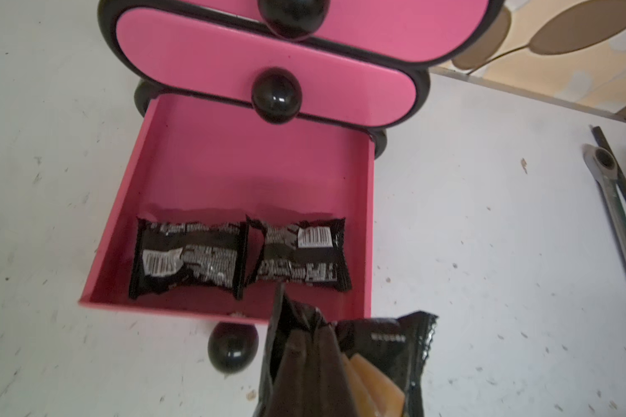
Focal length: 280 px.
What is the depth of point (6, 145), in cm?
21.0
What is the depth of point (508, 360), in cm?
23.6
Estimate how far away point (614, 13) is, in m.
0.321
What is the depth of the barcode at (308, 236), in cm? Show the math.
Physical span ≈ 2.6 cm
Edge pixels: (297, 237), (331, 236)
Span in the image = √((331 - 297)² + (237 - 236)²) = 34 px
Depth = focal length · physical span / span in the image = 280 · 2.6 / 34 = 21.4 cm
